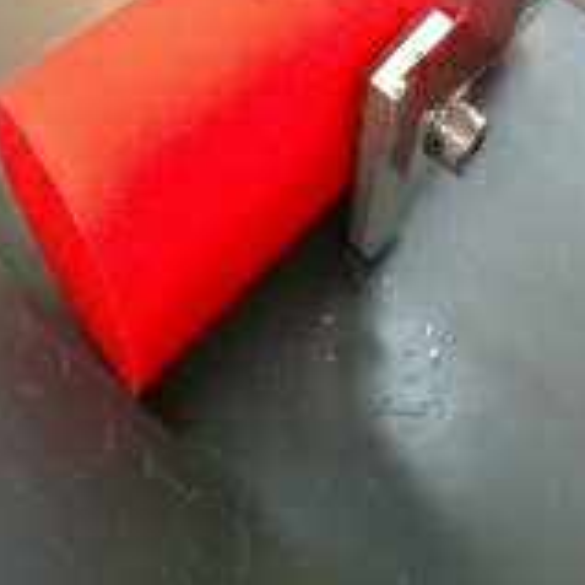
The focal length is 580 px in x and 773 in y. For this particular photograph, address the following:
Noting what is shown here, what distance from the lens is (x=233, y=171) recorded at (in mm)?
110

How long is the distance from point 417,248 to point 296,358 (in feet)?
0.13

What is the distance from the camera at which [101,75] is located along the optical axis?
10.5cm

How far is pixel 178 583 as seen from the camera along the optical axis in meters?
0.09

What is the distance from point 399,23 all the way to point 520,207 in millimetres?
58

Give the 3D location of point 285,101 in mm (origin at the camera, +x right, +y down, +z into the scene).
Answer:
(-2, -29, 114)

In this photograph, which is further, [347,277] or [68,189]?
[347,277]

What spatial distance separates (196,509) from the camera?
99 mm

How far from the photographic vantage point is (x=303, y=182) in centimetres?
12.3

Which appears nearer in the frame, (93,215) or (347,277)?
(93,215)

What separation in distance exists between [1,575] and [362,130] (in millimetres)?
89

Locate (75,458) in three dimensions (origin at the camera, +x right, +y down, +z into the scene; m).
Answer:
(-0.035, 0.020, 0.093)

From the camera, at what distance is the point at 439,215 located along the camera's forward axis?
6.01 inches

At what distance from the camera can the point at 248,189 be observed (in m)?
0.11

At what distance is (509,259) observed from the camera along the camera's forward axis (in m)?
0.15

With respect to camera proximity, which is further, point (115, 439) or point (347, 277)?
point (347, 277)

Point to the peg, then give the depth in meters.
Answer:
[193, 141], 0.105 meters

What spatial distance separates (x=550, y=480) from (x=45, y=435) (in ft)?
0.34
